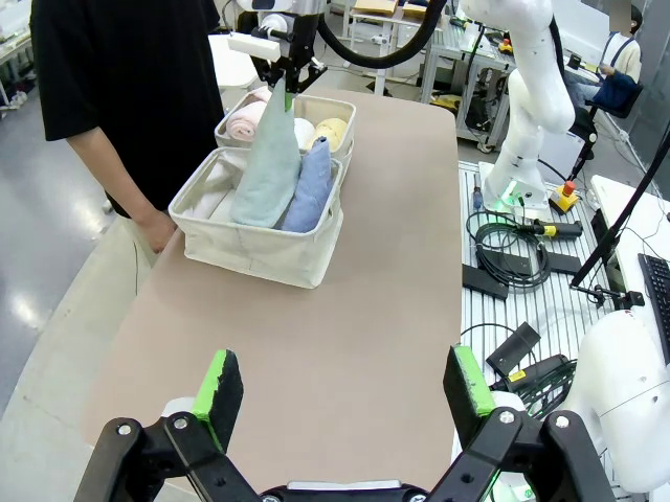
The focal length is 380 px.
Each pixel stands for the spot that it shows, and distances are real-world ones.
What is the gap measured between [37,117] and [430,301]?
162.45 inches

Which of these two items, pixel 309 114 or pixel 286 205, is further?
pixel 309 114

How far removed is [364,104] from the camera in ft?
3.71

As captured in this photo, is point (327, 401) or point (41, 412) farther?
point (41, 412)

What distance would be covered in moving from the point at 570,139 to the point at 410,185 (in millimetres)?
1860

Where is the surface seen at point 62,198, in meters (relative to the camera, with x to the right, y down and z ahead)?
(-1.841, -0.384, 2.085)

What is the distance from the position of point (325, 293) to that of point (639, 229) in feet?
3.57

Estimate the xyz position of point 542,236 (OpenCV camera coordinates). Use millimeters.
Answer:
(619, -53, 1006)

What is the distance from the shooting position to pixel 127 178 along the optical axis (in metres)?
0.73

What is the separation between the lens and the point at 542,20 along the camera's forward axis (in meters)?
0.56

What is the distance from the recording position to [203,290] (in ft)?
2.19

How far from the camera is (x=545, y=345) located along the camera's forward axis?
0.79 metres

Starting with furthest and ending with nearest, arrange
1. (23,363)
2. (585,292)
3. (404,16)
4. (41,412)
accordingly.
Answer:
1. (404,16)
2. (23,363)
3. (41,412)
4. (585,292)

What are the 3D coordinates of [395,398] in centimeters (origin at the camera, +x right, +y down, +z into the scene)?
(9.6, 22.7, 56.3)

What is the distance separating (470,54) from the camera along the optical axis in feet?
6.60

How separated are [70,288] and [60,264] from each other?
0.22 meters

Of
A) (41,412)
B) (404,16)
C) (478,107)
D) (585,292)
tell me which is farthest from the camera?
(478,107)

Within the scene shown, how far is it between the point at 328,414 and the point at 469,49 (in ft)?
7.66

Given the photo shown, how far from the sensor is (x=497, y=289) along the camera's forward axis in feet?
2.85

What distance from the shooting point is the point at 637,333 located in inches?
14.55

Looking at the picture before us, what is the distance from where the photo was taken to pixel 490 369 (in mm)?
747

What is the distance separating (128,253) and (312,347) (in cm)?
160.5

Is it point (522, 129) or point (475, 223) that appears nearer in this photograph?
point (522, 129)
